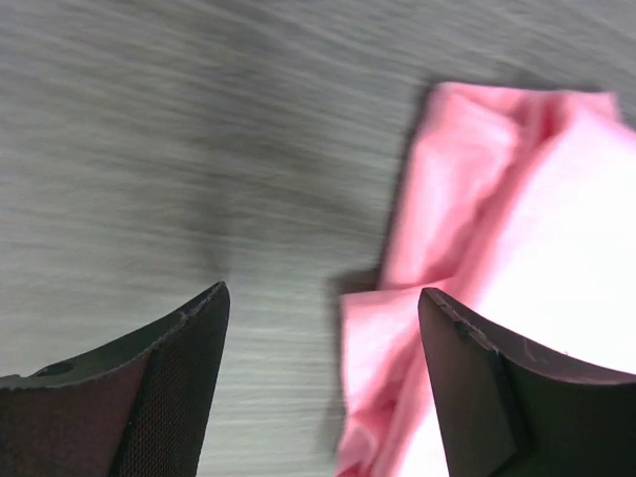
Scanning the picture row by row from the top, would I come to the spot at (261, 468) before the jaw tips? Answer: Nope.
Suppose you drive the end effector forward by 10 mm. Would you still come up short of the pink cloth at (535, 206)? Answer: Yep.
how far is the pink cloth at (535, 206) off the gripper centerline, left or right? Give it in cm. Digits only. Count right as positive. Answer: +7.7
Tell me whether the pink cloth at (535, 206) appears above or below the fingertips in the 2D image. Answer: Above.
